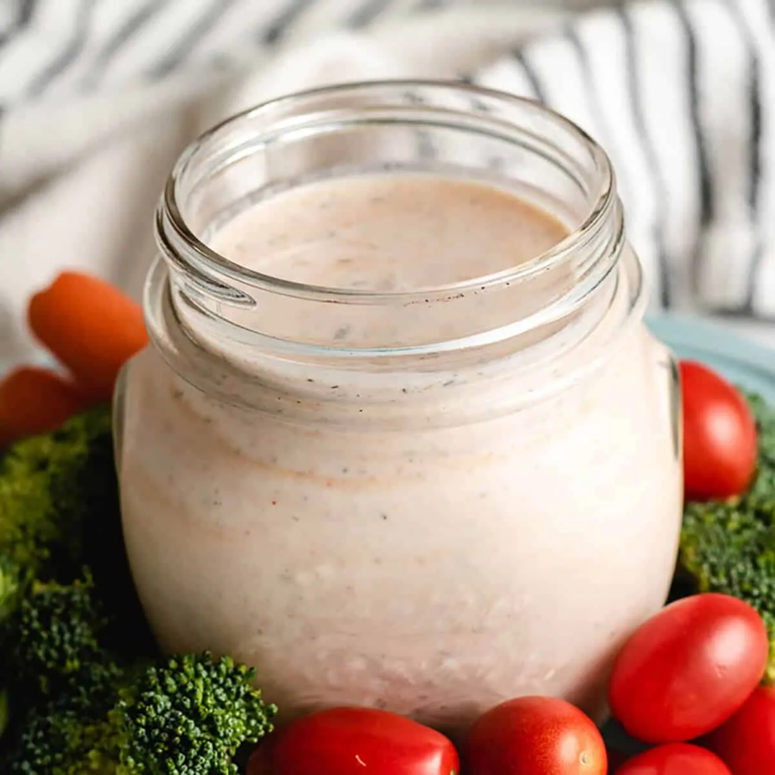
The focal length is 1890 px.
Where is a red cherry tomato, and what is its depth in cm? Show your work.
Pixel: (689, 669)
Opposite edges: (622, 723), (757, 613)
Apparent size = √((757 − 622)² + (723 − 613)²) = 174 px
Real size ≈ 2.7 cm
Depth = focal length × real size / apparent size = 1890 × 2.7 / 174 = 29.3 cm
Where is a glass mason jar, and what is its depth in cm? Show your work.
Pixel: (404, 431)
Opposite edges: (344, 86), (451, 728)
Apparent size = √((451 − 344)² + (728 − 86)²) = 651 px
Real size ≈ 9.8 cm
Depth = focal length × real size / apparent size = 1890 × 9.8 / 651 = 28.5 cm
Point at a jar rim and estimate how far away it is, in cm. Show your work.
Pixel: (383, 296)
Opposite edges: (156, 216), (615, 187)
Apparent size = √((615 − 156)² + (216 − 187)²) = 460 px
Real size ≈ 6.8 cm
Depth = focal length × real size / apparent size = 1890 × 6.8 / 460 = 27.9 cm
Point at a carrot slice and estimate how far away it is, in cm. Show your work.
Pixel: (88, 329)
Opposite edges: (51, 283), (119, 371)
Apparent size = √((119 − 51)² + (371 − 283)²) = 111 px
Real size ≈ 2.1 cm
Depth = focal length × real size / apparent size = 1890 × 2.1 / 111 = 35.8 cm
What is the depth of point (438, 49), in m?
0.488
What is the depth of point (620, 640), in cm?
30.0
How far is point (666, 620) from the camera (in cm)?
29.4
